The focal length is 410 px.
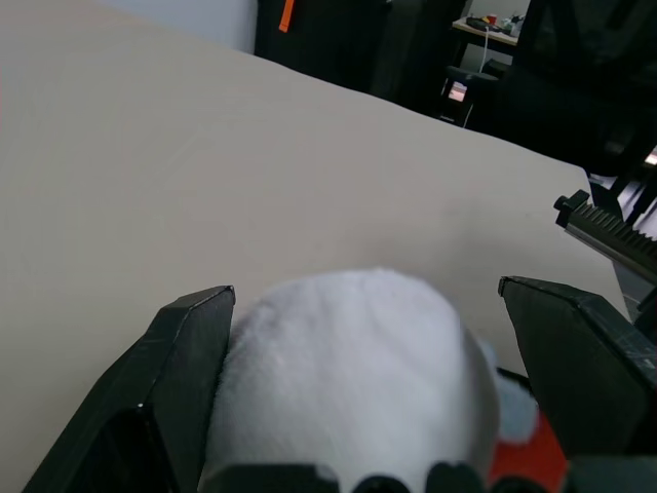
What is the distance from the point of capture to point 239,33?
0.939m

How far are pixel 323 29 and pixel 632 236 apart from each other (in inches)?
36.96

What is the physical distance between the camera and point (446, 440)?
0.238 ft

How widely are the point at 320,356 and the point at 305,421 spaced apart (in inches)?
0.47

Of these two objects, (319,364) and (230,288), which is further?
(230,288)

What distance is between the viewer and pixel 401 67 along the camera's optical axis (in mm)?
1051

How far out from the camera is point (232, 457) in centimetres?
7.1

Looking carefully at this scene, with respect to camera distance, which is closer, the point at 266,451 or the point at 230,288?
the point at 266,451

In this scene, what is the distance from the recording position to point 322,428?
2.67 inches

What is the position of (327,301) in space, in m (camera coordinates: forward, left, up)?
(0.087, 0.000, -0.012)

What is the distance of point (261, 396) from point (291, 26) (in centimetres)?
103.7

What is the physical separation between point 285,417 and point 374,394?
0.64 inches

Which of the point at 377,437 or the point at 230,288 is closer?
the point at 377,437

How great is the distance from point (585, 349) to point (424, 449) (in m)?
0.034

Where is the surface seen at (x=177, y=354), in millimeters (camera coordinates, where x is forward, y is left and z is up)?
(68, 25, -18)

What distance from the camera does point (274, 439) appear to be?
0.068 m

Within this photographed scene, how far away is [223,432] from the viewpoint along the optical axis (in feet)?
0.249

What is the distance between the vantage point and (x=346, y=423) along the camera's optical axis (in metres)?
0.069

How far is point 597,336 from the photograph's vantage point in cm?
6.8

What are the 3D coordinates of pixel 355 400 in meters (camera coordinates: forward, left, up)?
(0.071, -0.005, -0.027)

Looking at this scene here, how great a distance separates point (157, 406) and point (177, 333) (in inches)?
0.53
